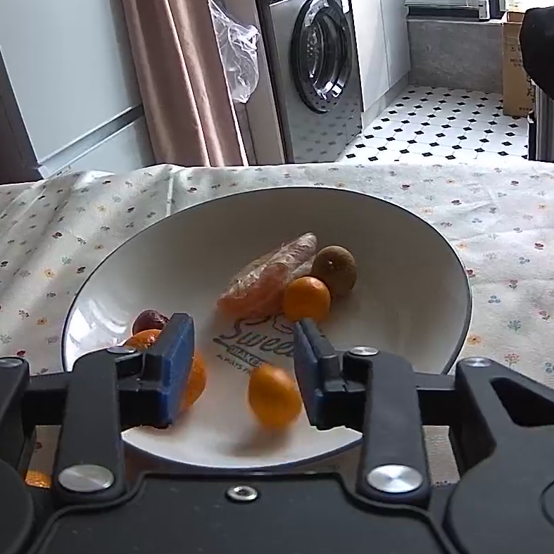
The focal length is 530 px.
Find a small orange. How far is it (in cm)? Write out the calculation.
Pixel: (306, 298)
Edge pixels: (282, 298), (331, 298)
Size in the image = 331 - 282 = 49 px
True size ≈ 2.6 cm
Depth = focal length × true size / size in the image = 530 × 2.6 / 49 = 28.1 cm
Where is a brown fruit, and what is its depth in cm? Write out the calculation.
Pixel: (334, 263)
Edge pixels: (319, 251), (353, 286)
Size in the image = √((353 - 319)² + (286 - 251)²) = 49 px
True size ≈ 2.7 cm
Depth = focal length × true size / size in the image = 530 × 2.7 / 49 = 29.2 cm
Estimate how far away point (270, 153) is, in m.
1.737
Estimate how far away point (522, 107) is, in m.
2.061
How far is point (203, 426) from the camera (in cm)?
22.6
